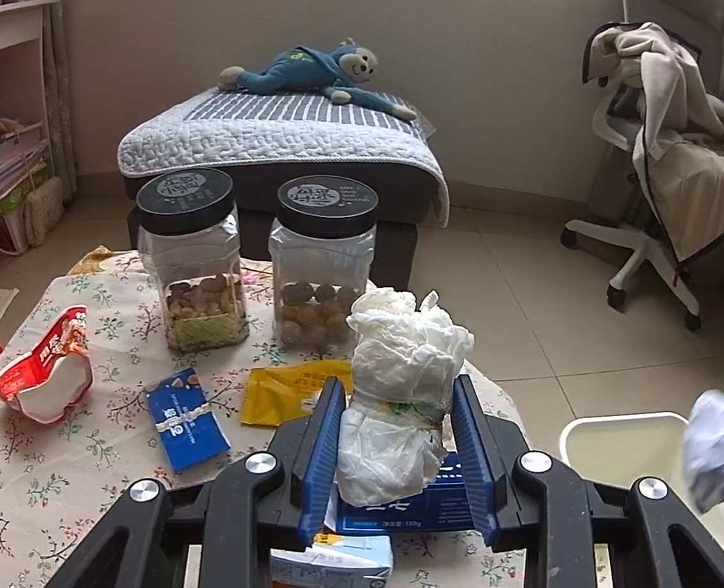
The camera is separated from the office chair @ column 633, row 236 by 105.9 cm.
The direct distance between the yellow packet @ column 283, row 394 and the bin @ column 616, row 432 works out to 36.4 cm.
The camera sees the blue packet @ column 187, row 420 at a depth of 30.3 cm.
